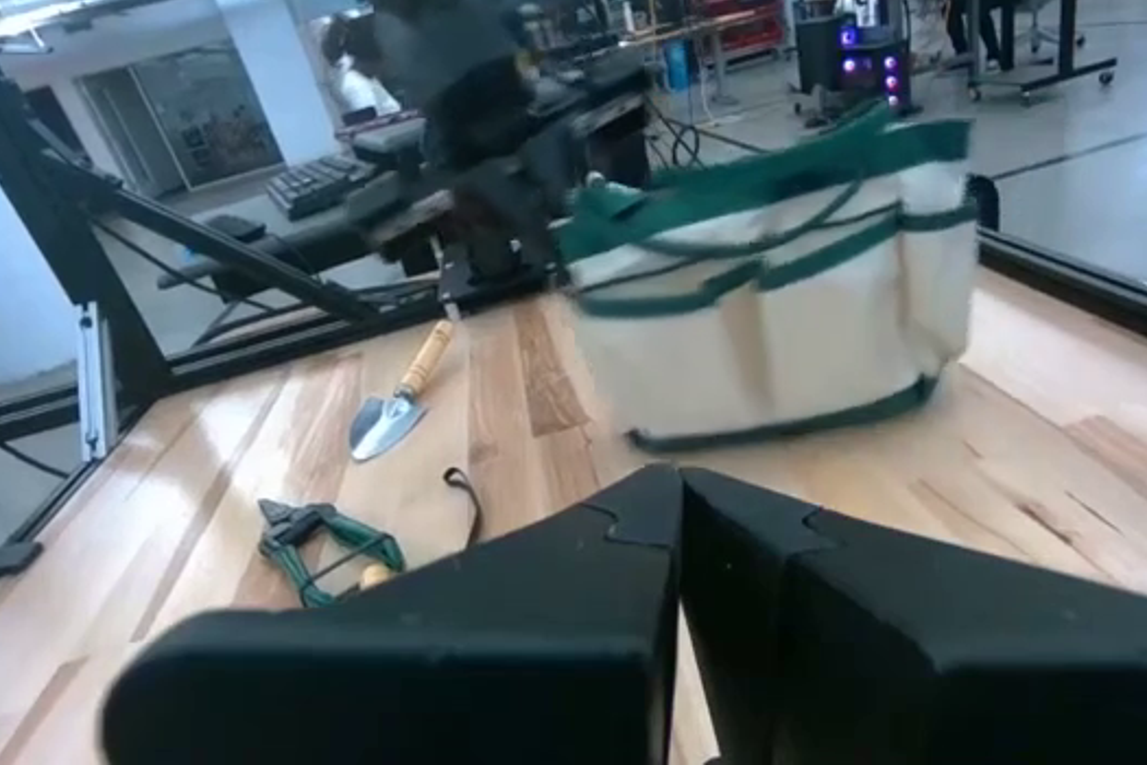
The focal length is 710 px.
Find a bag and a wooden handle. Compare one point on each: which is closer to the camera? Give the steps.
Bag: at (772, 274), depth: about 34.7 cm
Wooden handle: at (418, 374), depth: about 56.7 cm
Compare the depths: 34.7 < 56.7
Answer: bag
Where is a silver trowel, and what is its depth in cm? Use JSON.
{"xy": [387, 416], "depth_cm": 52.1}
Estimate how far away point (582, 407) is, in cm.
48.6
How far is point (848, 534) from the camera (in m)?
0.071
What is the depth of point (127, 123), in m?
4.190
